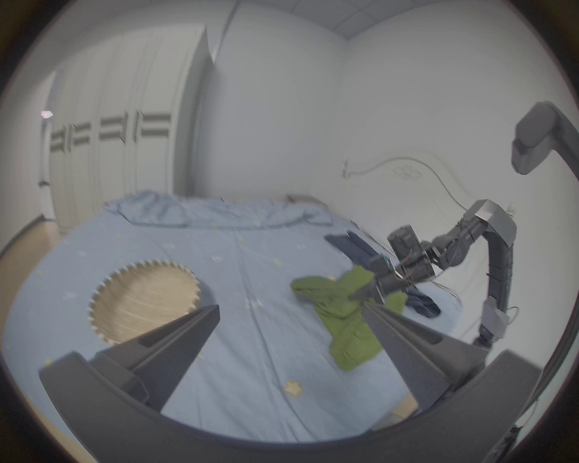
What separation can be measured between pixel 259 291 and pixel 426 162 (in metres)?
1.151

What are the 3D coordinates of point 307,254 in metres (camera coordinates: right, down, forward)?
(0.080, 0.107, 0.718)

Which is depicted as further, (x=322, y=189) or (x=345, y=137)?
(x=322, y=189)

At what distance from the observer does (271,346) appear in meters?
0.306

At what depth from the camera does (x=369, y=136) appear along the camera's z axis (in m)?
1.144

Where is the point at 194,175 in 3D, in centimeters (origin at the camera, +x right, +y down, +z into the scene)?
(-103.4, -60.5, 147.1)

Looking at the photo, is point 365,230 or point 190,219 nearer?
point 190,219

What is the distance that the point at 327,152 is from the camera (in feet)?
5.699

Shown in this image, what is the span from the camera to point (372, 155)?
3.719 ft

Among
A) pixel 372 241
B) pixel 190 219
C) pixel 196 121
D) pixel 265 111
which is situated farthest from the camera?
pixel 265 111

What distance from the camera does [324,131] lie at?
1734 mm

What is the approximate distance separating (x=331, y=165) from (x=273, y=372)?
1826 mm

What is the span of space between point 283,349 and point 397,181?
1.174m

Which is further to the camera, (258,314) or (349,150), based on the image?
(349,150)

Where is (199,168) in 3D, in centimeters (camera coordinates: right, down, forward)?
(-97.6, -68.0, 145.6)

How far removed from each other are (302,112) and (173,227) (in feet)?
5.820

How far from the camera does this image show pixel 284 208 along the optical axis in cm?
106.3

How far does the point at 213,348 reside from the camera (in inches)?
10.43

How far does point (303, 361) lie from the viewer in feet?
0.937

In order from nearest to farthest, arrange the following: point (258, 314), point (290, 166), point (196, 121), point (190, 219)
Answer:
1. point (258, 314)
2. point (190, 219)
3. point (196, 121)
4. point (290, 166)

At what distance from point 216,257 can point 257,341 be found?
1.169 ft

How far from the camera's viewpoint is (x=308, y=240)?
0.860 m

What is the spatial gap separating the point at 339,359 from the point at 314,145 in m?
2.040
